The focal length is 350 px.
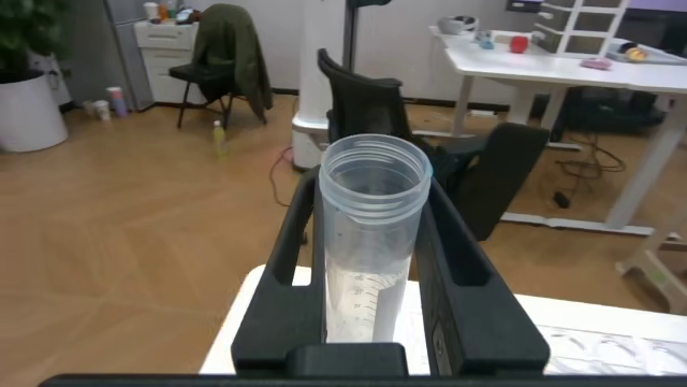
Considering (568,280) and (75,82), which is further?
(75,82)

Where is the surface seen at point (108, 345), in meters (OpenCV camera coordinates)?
(-0.725, 0.485, 1.089)

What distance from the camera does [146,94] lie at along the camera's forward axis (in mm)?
2715

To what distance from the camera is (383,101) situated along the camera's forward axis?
811mm

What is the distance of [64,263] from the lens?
1.358m

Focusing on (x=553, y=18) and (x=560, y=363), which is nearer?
(x=560, y=363)

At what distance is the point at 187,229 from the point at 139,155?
33.89 inches

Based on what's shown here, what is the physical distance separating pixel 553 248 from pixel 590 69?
2.479 ft

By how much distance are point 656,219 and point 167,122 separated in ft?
9.998

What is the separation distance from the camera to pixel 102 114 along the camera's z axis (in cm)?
250.8

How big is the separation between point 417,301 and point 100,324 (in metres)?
1.218

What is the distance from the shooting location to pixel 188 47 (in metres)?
2.539

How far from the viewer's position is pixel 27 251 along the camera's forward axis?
4.637 ft

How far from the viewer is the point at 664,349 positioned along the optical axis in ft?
1.105

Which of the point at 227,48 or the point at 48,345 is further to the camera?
the point at 227,48

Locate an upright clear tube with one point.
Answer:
[369,253]

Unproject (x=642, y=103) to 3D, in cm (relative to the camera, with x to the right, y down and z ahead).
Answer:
(236.1, -68.6, 265.8)

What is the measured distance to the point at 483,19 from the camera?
262.3 centimetres
